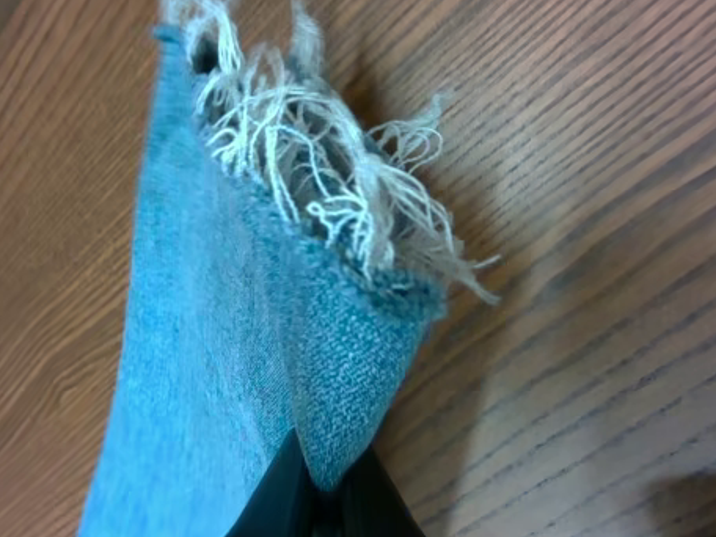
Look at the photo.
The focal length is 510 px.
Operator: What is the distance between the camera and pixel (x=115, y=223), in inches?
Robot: 9.4 in
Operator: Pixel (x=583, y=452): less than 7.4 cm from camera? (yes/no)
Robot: no
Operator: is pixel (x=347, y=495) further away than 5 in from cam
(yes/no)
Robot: no
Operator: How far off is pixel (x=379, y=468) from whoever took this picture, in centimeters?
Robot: 7.5 cm
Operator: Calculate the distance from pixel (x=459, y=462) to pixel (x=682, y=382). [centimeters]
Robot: 7.9 cm
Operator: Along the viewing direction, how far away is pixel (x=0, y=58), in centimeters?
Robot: 25.7 cm
